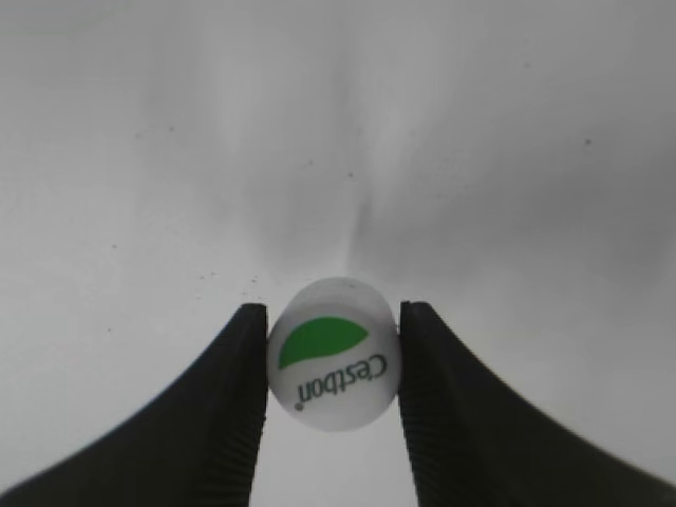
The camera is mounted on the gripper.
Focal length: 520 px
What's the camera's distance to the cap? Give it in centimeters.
About 10.4 centimetres.
